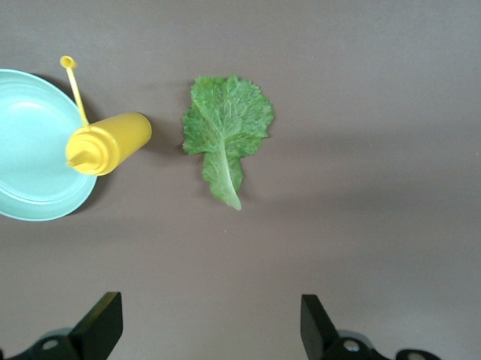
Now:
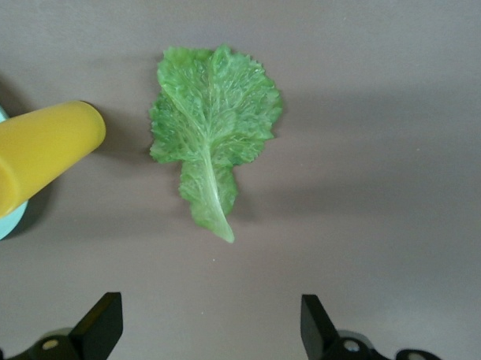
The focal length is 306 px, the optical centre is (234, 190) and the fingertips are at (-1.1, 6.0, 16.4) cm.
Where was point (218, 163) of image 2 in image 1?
[229, 154]
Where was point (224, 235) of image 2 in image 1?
[234, 205]
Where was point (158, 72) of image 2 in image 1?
[192, 92]
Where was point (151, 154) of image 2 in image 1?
[183, 147]
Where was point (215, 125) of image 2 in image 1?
[228, 127]
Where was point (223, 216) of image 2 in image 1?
[234, 190]
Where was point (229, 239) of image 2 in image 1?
[238, 208]
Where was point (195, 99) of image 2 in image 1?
[214, 110]
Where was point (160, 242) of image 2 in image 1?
[185, 216]
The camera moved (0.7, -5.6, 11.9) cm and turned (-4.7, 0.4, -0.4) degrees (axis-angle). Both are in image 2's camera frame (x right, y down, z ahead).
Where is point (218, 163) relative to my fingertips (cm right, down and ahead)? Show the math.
Same point in image 1: (229, 154)
Lens distortion: small
With the camera's turn undone = (229, 154) rotated by (4.7, -0.4, 0.4) degrees = (227, 128)
Shift in y = 128 - 163 = -35 px
Pixels from centre = 128 - 190 = -62 px
Depth = (focal length × move down - pixels from centre × move ahead) / shift = (306 × (-5.6) - (-62) × 11.9) / (-35) = (-1713.6 - (-737.8)) / (-35) = -975.8 / (-35) = 27.9 cm
Right of the camera = (x - centre x) × depth / focal length = (218 - 234) × 27.9 / 306 = -1.5 cm
Down from the camera = (y - centre y) × depth / focal length = (163 - 190) × 27.9 / 306 = -2.5 cm
Offset = (right, down, depth) - fingertips = (-1.5, -2.5, 27.9) - (-1.1, 6.0, 16.4) = (-0.4, -8.5, 11.5) cm
Between the fingers? no
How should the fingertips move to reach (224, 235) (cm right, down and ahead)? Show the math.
Same point in image 1: (234, 205)
Lens distortion: small
With the camera's turn undone = (234, 205) rotated by (4.7, -0.4, 0.4) degrees = (232, 180)
Shift in y = 180 - 235 = -55 px
Pixels from centre = 180 - 190 = -10 px
Depth = (focal length × move down - pixels from centre × move ahead) / shift = (306 × (-5.6) - (-10) × 11.9) / (-55) = (-1713.6 - (-119)) / (-55) = -1594.6 / (-55) = 29.0 cm
Right of the camera = (x - centre x) × depth / focal length = (224 - 234) × 29.0 / 306 = -0.9 cm
Down from the camera = (y - centre y) × depth / focal length = (235 - 190) × 29.0 / 306 = 4.3 cm
Offset = (right, down, depth) - fingertips = (-0.9, 4.3, 29.0) - (-1.1, 6.0, 16.4) = (0.2, -1.7, 12.6) cm
Between the fingers? no
